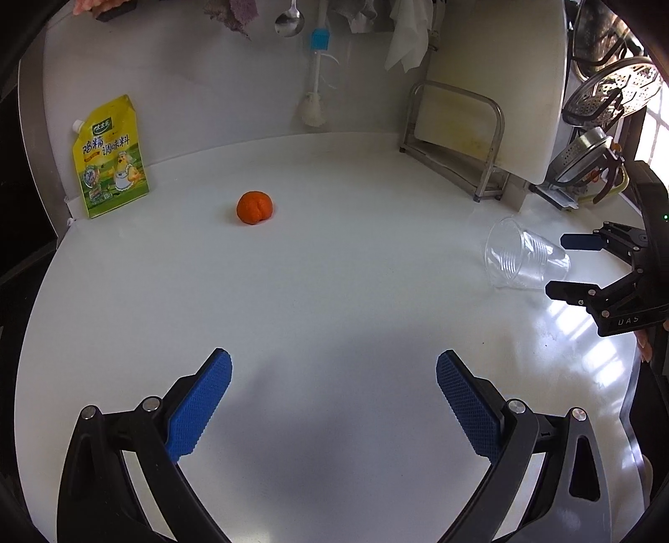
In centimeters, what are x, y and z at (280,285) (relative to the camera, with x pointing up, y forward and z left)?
(-0.4, 20.6, 4.4)

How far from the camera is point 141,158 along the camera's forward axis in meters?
0.28

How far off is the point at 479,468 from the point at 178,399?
171mm

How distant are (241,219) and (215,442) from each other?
218mm

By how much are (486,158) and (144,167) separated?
54.0 centimetres

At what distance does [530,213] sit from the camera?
36.6 centimetres

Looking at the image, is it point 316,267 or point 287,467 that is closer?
point 287,467

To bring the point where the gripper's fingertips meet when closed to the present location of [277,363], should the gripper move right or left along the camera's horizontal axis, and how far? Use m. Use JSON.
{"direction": "left", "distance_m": 0.038}

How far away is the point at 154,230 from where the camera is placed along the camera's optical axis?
24.8 cm

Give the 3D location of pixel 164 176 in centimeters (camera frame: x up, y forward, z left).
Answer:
(16.6, 32.3, 27.5)

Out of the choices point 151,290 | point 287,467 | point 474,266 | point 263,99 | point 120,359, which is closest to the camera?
point 287,467

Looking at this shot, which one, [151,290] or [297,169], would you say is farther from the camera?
[297,169]

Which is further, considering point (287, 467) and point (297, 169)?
point (297, 169)

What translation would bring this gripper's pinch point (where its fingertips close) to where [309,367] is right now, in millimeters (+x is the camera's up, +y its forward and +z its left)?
(-22, 28, 16)

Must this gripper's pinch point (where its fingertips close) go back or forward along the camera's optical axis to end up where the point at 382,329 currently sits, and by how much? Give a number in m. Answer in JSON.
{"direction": "forward", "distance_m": 0.053}

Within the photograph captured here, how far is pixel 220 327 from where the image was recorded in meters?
0.17

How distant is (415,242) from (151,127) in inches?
16.47

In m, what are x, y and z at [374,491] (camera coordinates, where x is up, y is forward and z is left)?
(-0.118, 0.105, -0.022)

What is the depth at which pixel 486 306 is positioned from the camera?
0.673 feet

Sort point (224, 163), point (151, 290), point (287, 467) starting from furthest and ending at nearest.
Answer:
point (224, 163)
point (151, 290)
point (287, 467)

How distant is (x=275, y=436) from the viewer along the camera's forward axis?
0.411ft

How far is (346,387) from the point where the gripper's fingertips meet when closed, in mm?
40

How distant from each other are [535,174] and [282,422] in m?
0.41

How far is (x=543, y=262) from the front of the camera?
200 millimetres

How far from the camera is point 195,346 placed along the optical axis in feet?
0.52

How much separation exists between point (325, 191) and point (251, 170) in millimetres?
139

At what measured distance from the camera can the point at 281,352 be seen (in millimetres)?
165
